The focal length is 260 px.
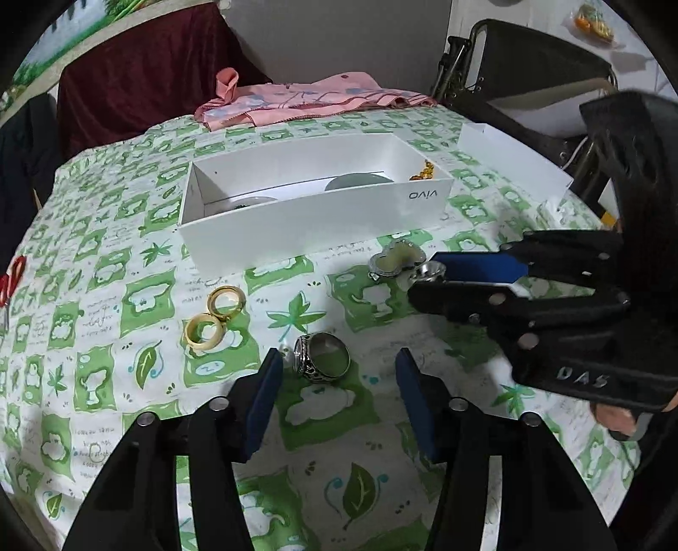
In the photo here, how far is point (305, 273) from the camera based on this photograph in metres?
0.159

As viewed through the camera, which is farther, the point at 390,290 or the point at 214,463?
the point at 390,290

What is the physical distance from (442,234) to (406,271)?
0.055m

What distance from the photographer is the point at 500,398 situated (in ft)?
0.370

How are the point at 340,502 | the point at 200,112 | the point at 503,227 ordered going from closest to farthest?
the point at 340,502
the point at 503,227
the point at 200,112

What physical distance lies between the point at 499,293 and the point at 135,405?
0.613 feet

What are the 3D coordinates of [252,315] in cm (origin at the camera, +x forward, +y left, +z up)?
(13.9, 4.9, -1.4)

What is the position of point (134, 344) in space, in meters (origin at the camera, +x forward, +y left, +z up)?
(0.117, 0.123, -0.033)

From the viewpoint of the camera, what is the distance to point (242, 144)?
0.286 m

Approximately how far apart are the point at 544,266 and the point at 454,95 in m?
0.786

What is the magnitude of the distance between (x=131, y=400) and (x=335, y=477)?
0.113 metres

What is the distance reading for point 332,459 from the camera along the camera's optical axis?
9.5 centimetres

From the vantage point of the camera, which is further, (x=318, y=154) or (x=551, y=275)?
(x=318, y=154)

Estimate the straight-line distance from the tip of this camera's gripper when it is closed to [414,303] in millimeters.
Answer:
48

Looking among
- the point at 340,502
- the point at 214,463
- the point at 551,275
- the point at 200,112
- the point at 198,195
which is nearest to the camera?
the point at 214,463

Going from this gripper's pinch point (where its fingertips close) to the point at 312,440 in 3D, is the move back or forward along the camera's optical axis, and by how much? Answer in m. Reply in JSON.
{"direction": "back", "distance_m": 0.030}

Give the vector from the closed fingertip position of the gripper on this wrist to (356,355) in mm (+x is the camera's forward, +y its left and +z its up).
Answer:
(-3, -8, 2)

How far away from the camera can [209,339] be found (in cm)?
12.4

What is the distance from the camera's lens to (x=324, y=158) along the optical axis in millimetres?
214

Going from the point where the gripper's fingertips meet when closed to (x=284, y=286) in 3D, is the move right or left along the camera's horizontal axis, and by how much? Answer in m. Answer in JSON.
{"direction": "left", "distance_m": 0.033}

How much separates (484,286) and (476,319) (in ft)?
0.052

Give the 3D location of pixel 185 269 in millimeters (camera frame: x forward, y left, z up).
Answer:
(155, 105, 13)

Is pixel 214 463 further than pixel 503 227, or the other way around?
pixel 503 227

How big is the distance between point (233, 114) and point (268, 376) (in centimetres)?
43.1

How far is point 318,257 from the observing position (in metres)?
0.169

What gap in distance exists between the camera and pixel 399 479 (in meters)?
0.089

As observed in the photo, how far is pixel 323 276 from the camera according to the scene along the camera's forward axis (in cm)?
15.8
